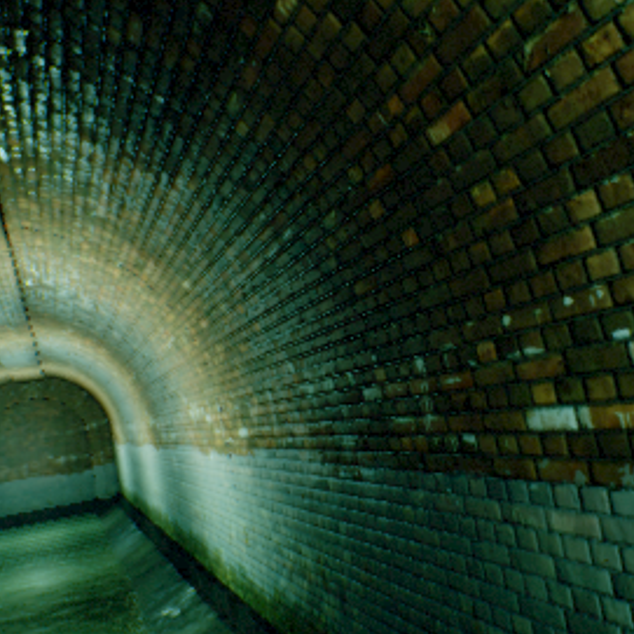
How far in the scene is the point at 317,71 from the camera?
10.1 feet

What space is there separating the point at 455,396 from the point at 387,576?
5.11 feet

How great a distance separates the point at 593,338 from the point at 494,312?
539 millimetres

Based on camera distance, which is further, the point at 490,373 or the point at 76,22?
the point at 76,22

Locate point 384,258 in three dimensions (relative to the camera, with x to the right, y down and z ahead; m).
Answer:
(0.34, -0.28, 3.52)

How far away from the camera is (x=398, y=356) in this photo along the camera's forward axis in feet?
12.1

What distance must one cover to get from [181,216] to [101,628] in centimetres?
724

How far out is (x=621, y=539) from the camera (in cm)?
231

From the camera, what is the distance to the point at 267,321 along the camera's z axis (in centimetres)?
558

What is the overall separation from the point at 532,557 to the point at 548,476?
391 millimetres

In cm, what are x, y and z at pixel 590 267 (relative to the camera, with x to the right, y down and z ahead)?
(85, -15, 223)

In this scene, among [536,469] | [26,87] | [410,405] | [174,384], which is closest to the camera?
[536,469]

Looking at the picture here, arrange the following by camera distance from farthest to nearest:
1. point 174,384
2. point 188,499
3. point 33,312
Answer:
point 33,312, point 188,499, point 174,384

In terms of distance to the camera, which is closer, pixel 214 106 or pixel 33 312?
pixel 214 106

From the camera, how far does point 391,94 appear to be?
2.79 metres

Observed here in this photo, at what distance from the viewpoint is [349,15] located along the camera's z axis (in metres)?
2.67

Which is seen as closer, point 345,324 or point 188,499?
point 345,324

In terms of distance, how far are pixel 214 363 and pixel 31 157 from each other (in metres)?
2.79

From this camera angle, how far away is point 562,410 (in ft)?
8.21

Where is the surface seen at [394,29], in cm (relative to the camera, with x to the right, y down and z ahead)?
(28, -99, 255)

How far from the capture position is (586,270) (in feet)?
7.39

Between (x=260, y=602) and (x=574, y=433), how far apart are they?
5.72m

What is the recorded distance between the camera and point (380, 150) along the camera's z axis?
3.09 m
